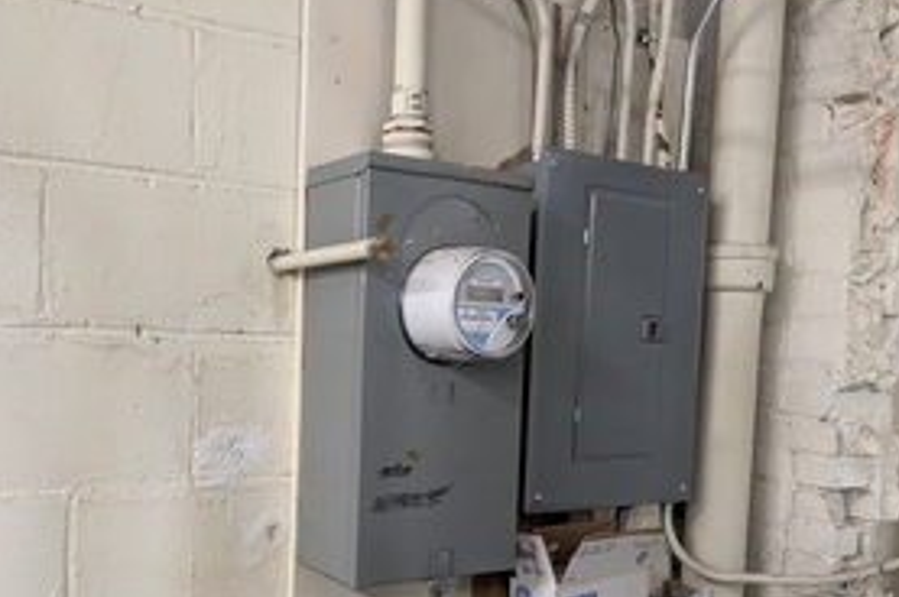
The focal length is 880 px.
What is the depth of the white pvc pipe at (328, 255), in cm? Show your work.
Endpoints: (267, 264), (391, 248)
Physical size ≈ 15.6 cm
Size in the image = √((391 - 267)² + (264 - 248)²) = 125 px
Depth = focal length × physical size / size in the image = 880 × 15.6 / 125 = 109.8 cm
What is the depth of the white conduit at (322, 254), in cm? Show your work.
Endpoints: (267, 263), (390, 248)
Physical size ≈ 15.6 cm
Size in the image = √((390 - 267)² + (263 - 248)²) = 124 px
Depth = focal length × physical size / size in the image = 880 × 15.6 / 124 = 110.7 cm
